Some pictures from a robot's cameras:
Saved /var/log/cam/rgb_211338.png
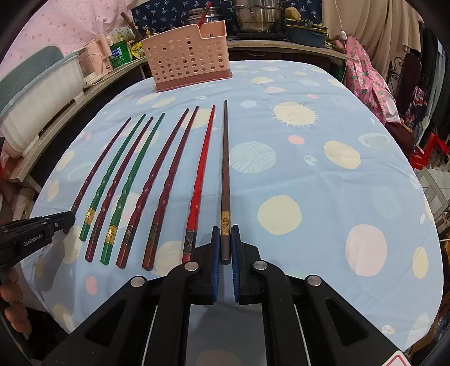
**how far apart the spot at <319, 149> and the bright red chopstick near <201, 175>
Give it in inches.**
~5.1 inches

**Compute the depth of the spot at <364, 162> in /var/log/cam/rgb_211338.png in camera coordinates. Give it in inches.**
~5.9 inches

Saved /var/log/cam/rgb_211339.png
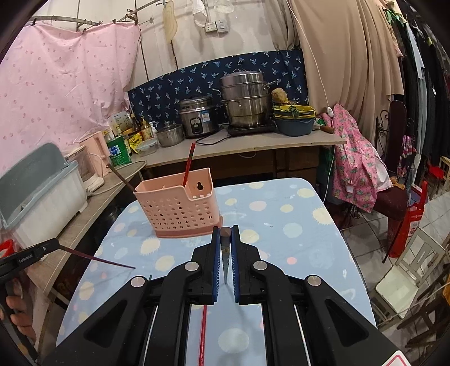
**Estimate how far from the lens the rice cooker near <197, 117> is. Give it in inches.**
~39.8 inches

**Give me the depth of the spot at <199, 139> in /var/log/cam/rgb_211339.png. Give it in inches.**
~40.9 inches

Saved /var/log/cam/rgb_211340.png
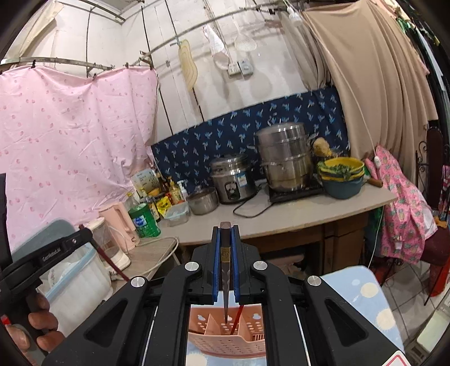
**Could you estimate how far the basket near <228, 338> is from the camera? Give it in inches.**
~8.2 inches

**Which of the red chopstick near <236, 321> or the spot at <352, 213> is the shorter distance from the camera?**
The red chopstick near <236, 321>

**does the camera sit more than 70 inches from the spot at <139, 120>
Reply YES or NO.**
NO

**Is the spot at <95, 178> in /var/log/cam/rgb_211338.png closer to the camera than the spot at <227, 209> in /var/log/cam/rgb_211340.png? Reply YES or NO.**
YES

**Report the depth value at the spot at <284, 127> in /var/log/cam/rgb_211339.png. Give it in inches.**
~33.4 inches

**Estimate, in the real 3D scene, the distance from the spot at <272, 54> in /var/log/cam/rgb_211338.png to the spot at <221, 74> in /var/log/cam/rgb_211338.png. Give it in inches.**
~23.8 inches

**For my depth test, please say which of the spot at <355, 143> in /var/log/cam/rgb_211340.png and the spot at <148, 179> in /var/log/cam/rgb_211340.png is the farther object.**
The spot at <148, 179> in /var/log/cam/rgb_211340.png

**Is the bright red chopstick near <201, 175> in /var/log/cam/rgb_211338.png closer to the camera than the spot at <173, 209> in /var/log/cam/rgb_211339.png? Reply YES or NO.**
YES

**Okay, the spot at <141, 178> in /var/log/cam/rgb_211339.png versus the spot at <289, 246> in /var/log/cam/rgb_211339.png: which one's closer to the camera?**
The spot at <289, 246> in /var/log/cam/rgb_211339.png

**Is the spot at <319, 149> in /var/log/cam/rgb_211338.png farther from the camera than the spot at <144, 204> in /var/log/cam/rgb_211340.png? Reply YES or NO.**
NO

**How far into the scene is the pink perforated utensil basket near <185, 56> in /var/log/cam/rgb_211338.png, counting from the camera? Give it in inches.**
~11.2 inches

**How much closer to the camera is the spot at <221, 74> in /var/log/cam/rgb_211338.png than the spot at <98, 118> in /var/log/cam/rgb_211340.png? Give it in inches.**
18.9 inches

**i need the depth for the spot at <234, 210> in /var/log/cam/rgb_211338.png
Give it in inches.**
~5.6 inches

